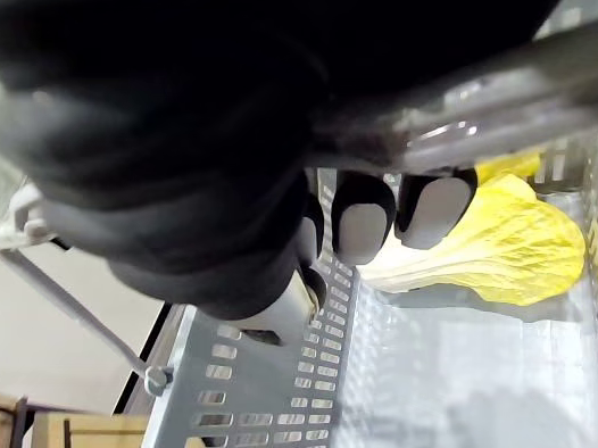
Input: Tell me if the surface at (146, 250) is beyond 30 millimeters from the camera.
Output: yes
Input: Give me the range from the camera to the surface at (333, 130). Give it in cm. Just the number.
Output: 6.4
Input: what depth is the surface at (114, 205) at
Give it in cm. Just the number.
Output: 5.5
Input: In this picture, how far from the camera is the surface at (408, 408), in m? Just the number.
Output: 0.279
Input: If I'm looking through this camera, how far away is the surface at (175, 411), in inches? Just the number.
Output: 6.4
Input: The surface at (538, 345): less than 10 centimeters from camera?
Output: no
